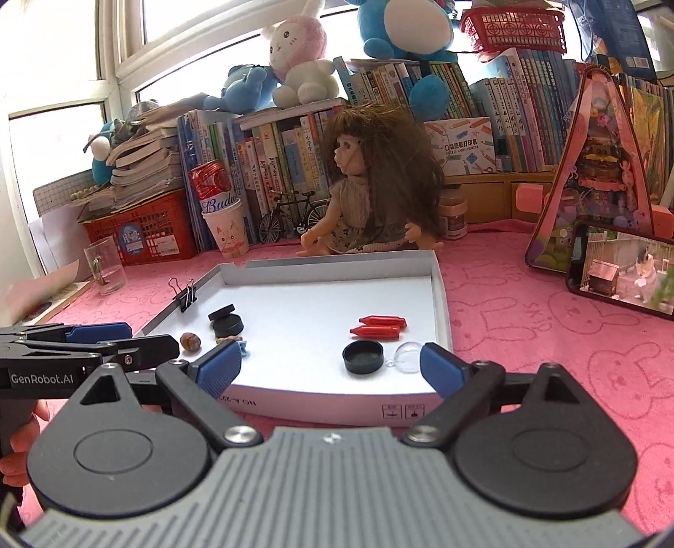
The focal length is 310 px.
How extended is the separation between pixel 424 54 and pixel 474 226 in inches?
13.42

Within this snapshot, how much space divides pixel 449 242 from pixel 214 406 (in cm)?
45.0

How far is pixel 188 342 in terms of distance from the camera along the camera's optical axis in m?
0.290

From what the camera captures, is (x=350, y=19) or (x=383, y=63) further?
(x=350, y=19)

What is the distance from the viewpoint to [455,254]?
1.364ft

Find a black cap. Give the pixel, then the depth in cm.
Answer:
(363,357), 24.8 cm

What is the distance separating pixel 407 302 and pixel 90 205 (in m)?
0.834

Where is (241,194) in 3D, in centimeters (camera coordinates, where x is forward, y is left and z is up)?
(59.9, 18.5, 14.7)

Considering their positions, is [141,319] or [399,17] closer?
[141,319]

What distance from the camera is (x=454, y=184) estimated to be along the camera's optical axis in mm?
480

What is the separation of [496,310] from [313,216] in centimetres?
37.9

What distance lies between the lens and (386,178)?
1.322 feet

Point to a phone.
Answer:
(618, 270)

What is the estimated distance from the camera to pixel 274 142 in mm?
558

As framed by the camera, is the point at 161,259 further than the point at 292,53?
Yes

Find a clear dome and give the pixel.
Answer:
(406, 358)

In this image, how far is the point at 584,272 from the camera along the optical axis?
0.853 feet

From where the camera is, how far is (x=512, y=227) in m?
0.458

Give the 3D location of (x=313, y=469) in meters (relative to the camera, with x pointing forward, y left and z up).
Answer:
(0.046, 0.003, -0.035)

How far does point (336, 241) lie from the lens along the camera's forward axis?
1.606ft
